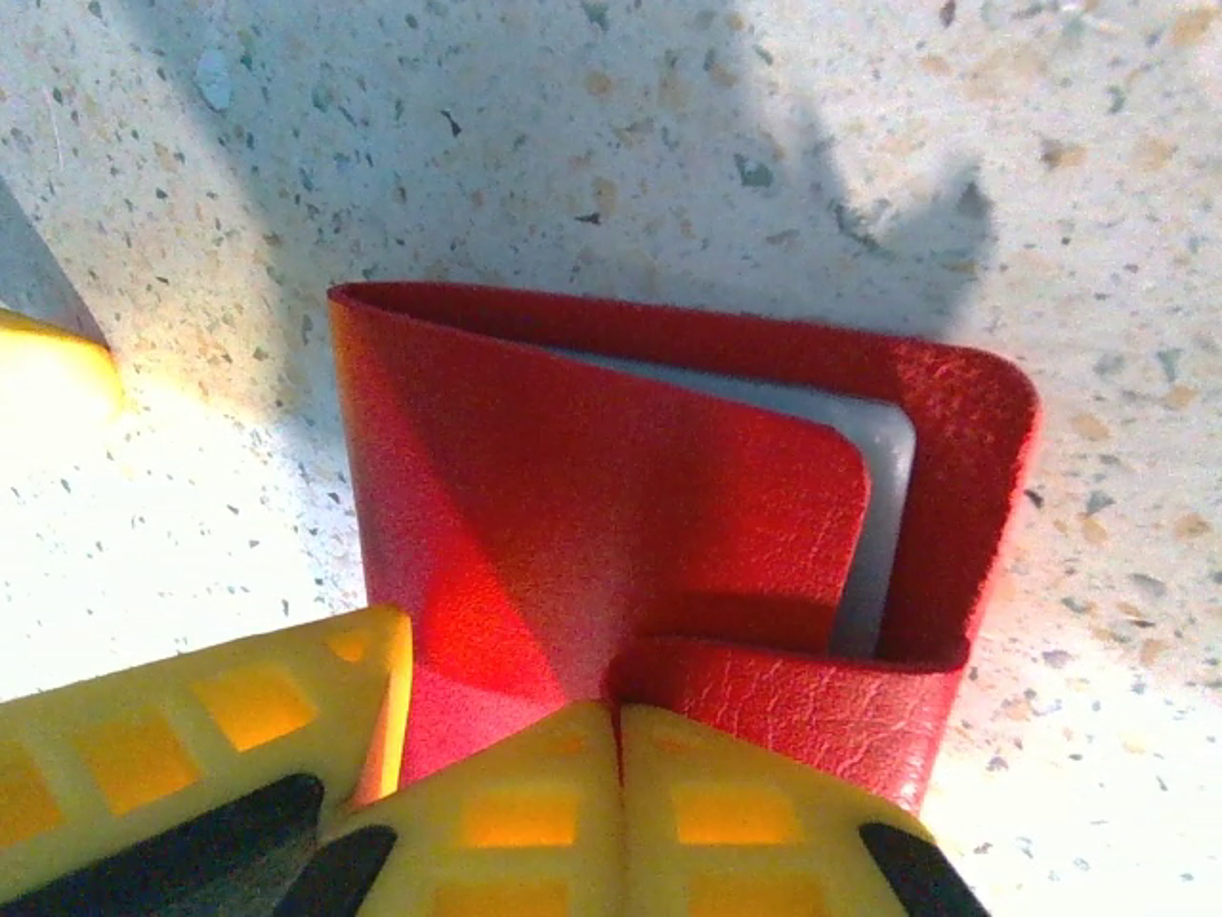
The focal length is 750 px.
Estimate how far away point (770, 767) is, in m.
0.072
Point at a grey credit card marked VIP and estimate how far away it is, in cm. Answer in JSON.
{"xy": [875, 428], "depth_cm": 7.5}
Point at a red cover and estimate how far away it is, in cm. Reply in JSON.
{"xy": [694, 553], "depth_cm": 8.5}
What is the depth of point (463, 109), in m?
0.089
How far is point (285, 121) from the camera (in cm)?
10.3
